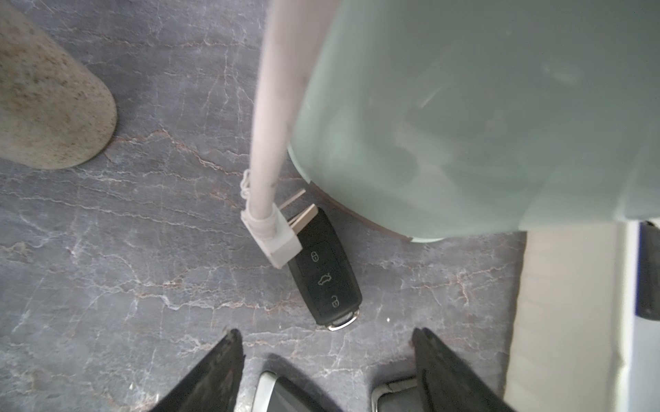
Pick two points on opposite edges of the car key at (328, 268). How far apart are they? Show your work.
True span ≈ 3.3 cm
Opposite edges: (296, 283), (347, 260)
Apparent span = sqrt((347 - 296)^2 + (283 - 260)^2) = 56 px
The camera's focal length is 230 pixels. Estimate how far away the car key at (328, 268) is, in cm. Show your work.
Distance = focal length * true span / apparent span = 230 * 3.3 / 56 = 13.6 cm
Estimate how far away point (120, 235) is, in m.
0.140
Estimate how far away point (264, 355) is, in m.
0.140
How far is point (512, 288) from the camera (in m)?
0.167
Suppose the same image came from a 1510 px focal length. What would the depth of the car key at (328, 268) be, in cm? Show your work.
Distance = focal length * true span / apparent span = 1510 * 3.3 / 56 = 89.0 cm
